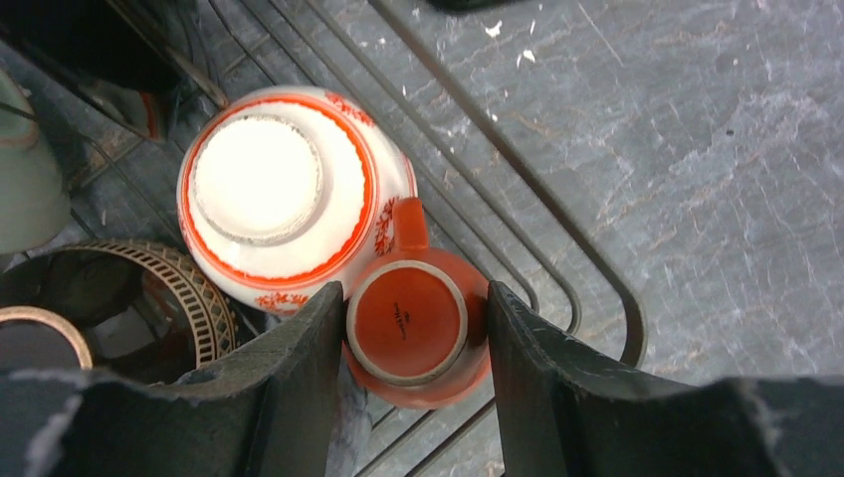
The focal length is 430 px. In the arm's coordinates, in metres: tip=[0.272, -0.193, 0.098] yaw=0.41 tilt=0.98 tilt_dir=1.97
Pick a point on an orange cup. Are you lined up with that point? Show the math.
Orange cup: at (417, 345)
Spot straight below the gripper: (423, 293)
Offset right in the picture ≈ -0.002 m
Offset up in the picture ≈ -0.014 m
Picture right, in the arm's axes = (cos(yaw), sin(yaw)) = (cos(0.41), sin(0.41)) = (0.917, 0.399)
Picture up, in the arm's axes = (-sin(yaw), cos(yaw)) = (-0.399, 0.917)
Move = offset right * picture right + offset up * picture up = -0.002 * (0.917, 0.399) + (-0.014) * (-0.399, 0.917) = (0.004, -0.014) m
New position = tip + move = (0.272, -0.193) + (0.004, -0.014) = (0.276, -0.207) m
Distance to move = sqrt(0.004^2 + (-0.014)^2) = 0.015 m
Lined up (within 0.02 m)? 0.015 < 0.02, so yes
